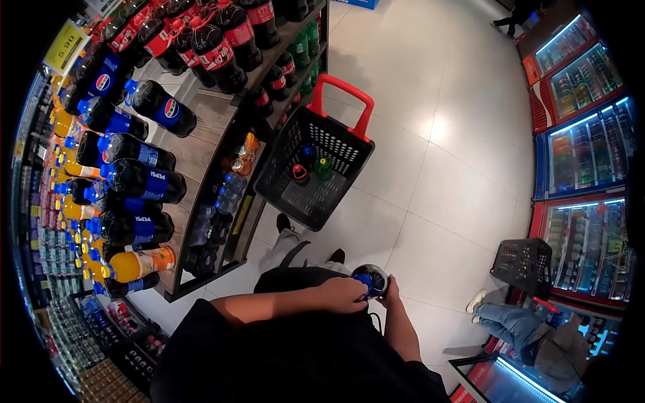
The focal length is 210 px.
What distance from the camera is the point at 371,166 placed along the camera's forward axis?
55.34 inches

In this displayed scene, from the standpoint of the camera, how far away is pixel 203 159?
575 mm

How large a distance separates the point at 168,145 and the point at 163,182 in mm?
230

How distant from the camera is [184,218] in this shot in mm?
551

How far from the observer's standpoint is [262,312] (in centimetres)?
31.2

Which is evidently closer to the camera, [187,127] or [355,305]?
[355,305]

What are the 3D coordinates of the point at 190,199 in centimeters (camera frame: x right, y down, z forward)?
(-44.0, -1.4, 55.7)

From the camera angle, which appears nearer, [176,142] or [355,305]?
[355,305]

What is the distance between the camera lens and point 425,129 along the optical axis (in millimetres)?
1438

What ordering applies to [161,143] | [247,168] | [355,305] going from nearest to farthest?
[355,305] → [161,143] → [247,168]

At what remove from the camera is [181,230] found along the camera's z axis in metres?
0.55

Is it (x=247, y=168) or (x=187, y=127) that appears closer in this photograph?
(x=187, y=127)

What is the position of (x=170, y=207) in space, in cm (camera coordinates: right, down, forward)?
(-53.4, 1.3, 55.8)

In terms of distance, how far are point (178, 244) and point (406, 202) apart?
1381mm

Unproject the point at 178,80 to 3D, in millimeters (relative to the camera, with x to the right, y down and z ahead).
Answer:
(-537, -445, 498)

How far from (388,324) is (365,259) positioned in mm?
890

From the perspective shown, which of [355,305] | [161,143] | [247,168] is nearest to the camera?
[355,305]

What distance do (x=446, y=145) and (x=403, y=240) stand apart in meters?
0.86

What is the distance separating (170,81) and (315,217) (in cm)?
110.1

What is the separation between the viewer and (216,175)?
0.78 meters

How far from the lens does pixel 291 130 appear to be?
0.92 metres

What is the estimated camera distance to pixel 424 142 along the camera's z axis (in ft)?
4.70

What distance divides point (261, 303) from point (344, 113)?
5.025 feet
